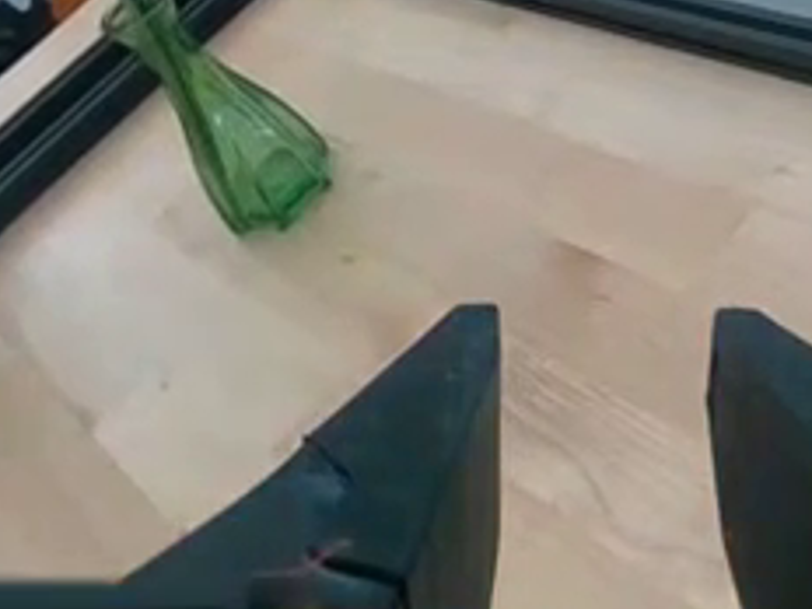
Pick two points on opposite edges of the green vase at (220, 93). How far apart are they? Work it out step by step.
Actual size ≈ 12.3 cm
Edges: (166, 3), (296, 219)
Size in pixels = √((296 - 166)² + (219 - 3)²) = 252 px
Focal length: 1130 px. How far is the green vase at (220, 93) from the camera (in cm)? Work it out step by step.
Depth = focal length × actual size / size in pixels = 1130 × 12.3 / 252 = 55.2 cm
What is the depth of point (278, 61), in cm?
68.4
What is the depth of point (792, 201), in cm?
43.9
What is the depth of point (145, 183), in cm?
64.9
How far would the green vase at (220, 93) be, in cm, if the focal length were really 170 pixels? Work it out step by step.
Depth = focal length × actual size / size in pixels = 170 × 12.3 / 252 = 8.3 cm
